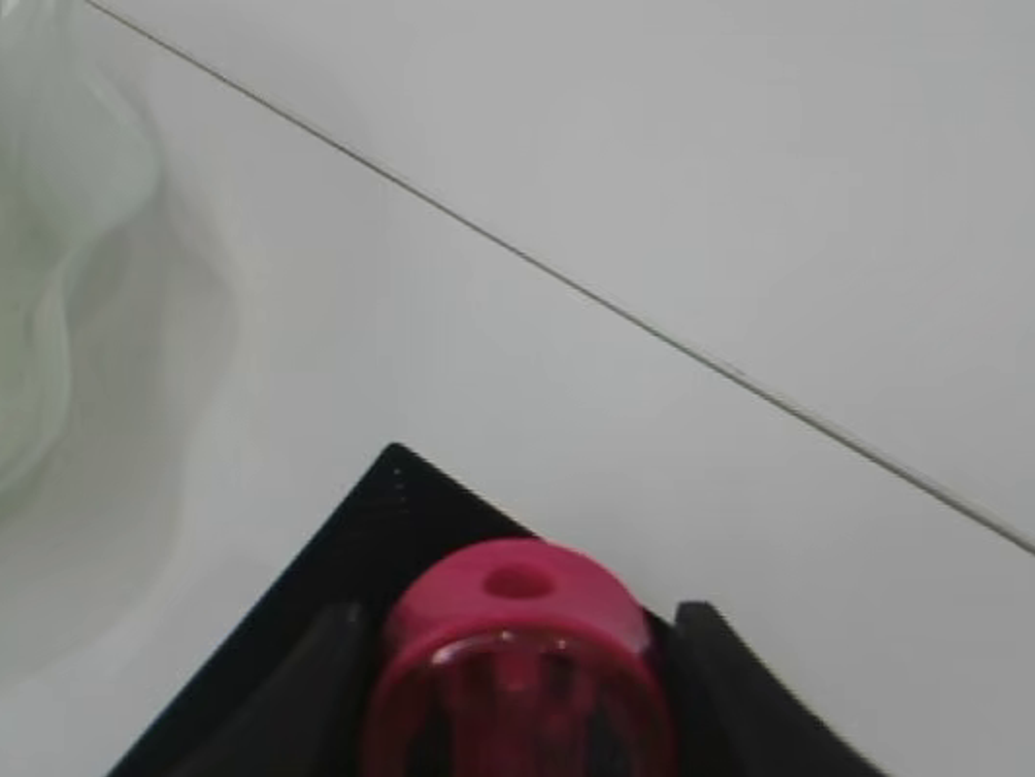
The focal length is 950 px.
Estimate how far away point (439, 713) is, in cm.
9.9
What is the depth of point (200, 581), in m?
0.241
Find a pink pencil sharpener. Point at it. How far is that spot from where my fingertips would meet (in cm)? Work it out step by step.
Where the fingertips would meet: pixel (513, 630), depth: about 12.1 cm
Pink pencil sharpener: pixel (519, 709), depth: about 9.9 cm
Forward = object depth - fingertip depth = 9.9 - 12.1 = -2.2 cm
Right of the fingertips: about 0.1 cm
Down from the fingertips: about 0.4 cm
Total distance = sqrt(forward^2 + right^2 + down^2) = sqrt((-2.2)^2 + 0.1^2 + 0.4^2) = 2.2 cm
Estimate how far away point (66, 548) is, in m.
0.243
